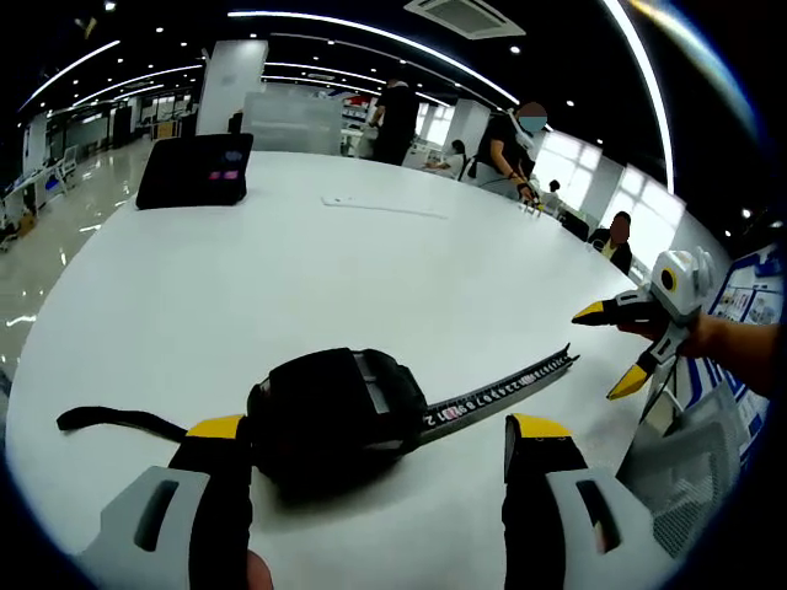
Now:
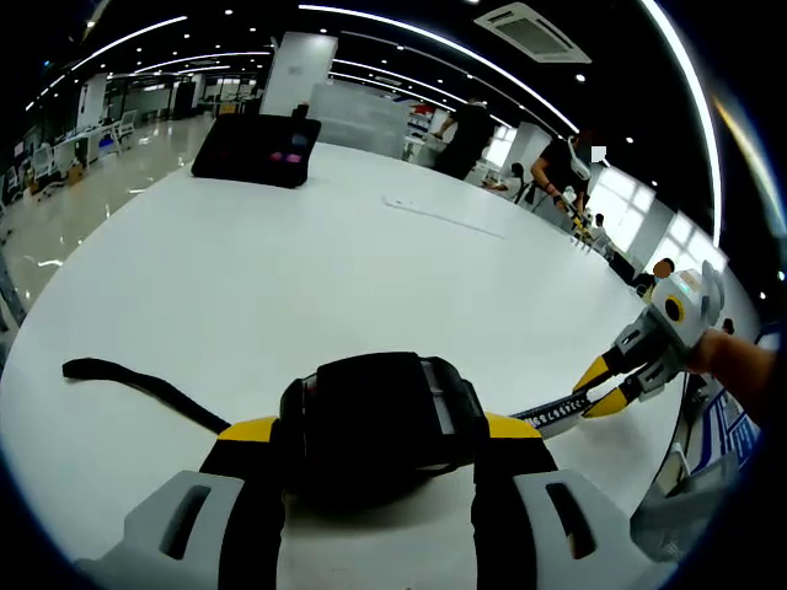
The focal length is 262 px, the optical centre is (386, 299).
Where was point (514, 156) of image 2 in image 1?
[454, 134]
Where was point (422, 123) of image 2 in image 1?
[359, 114]
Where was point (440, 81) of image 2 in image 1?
[374, 70]
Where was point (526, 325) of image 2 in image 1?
[480, 300]
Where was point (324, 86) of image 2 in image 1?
[256, 93]
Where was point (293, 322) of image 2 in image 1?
[251, 340]
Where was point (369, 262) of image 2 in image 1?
[315, 266]
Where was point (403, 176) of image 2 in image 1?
[342, 172]
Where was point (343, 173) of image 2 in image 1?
[282, 180]
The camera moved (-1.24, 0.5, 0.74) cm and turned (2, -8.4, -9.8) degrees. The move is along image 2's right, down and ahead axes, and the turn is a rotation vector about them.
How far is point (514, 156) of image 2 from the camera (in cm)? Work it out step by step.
Match in image 1: (454, 134)
Lens distortion: too large to triangulate
Depth ≈ 505.9 cm
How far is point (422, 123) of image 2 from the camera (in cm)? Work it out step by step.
Match in image 1: (359, 114)
Lens distortion: too large to triangulate
Depth ≈ 525.2 cm
